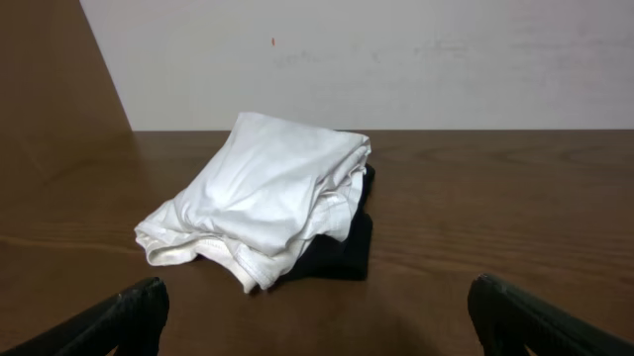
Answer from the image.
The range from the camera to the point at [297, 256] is 29.6 cm.
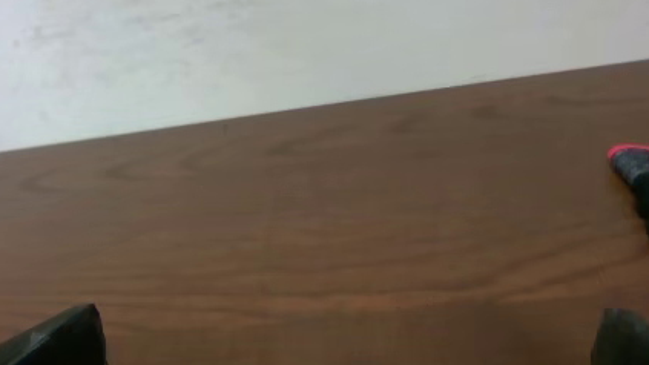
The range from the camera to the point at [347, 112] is 59.0 cm.
